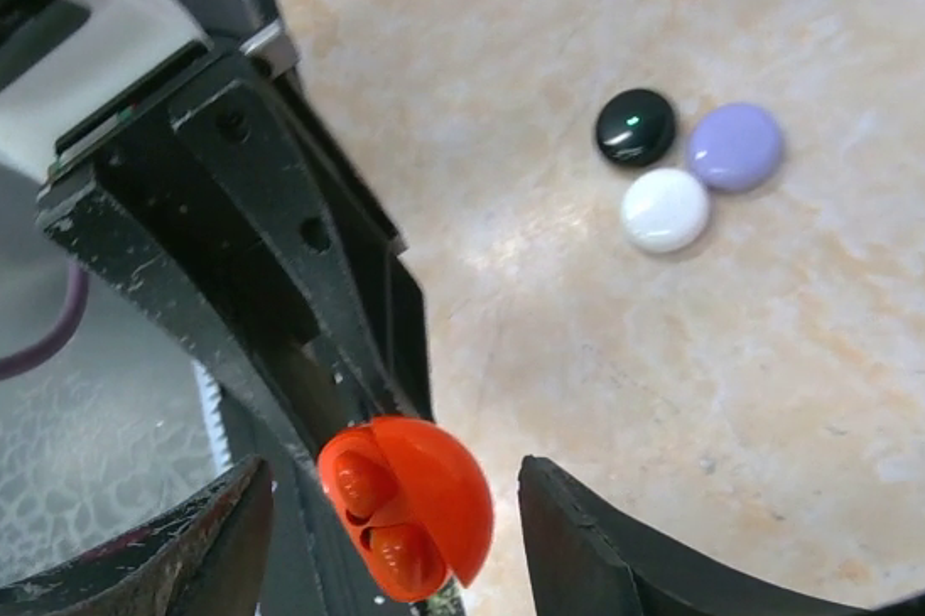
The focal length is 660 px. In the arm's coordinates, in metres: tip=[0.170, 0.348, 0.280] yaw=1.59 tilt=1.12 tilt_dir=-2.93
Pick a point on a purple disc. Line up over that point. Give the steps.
Purple disc: pixel (738, 144)
Spot straight below the gripper: (406, 469)
Gap right in the image ≈ 0.104 m
Gap up in the image ≈ 0.191 m
Image right, in the arm's axes = (cos(yaw), sin(yaw)) = (cos(1.59), sin(1.59)) = (-0.019, 1.000)
Image up, in the arm's axes = (-sin(yaw), cos(yaw)) = (-1.000, -0.019)
Move = gap right × image right + gap up × image up = 0.104 × (-0.019, 1.000) + 0.191 × (-1.000, -0.019) = (-0.193, 0.100) m
Target = tip + move = (0.170, 0.348) + (-0.193, 0.100) = (-0.023, 0.448) m
Distance to move = √((-0.193)² + 0.100²) = 0.217 m
Lined up before moving (within 0.02 m)? 0.217 ≥ 0.02, so no
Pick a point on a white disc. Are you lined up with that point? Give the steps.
White disc: pixel (665, 203)
Spot straight below the gripper: (406, 469)
Gap right in the image ≈ 0.063 m
Gap up in the image ≈ 0.164 m
Image right, in the arm's axes = (cos(yaw), sin(yaw)) = (cos(1.59), sin(1.59)) = (-0.019, 1.000)
Image up, in the arm's axes = (-sin(yaw), cos(yaw)) = (-1.000, -0.019)
Move = gap right × image right + gap up × image up = 0.063 × (-0.019, 1.000) + 0.164 × (-1.000, -0.019) = (-0.165, 0.060) m
Target = tip + move = (0.170, 0.348) + (-0.165, 0.060) = (0.005, 0.408) m
Distance to move = √((-0.165)² + 0.060²) = 0.176 m
Lined up (within 0.02 m)? 0.176 ≥ 0.02, so no
